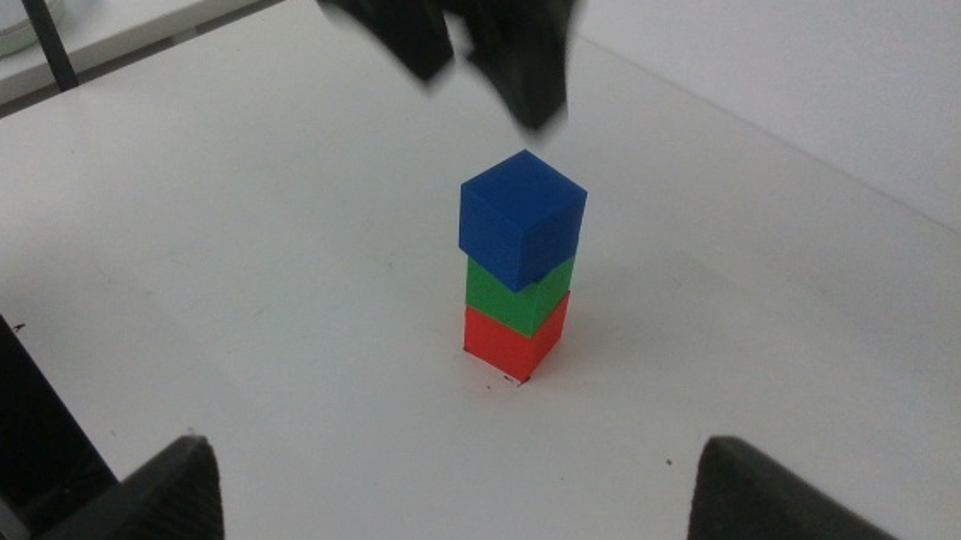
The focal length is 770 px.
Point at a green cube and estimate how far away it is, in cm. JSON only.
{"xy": [523, 308], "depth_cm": 46.6}
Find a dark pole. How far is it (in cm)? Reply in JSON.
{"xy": [36, 16], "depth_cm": 69.5}
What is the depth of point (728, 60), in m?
0.678
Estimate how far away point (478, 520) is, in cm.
45.7
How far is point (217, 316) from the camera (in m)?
0.559
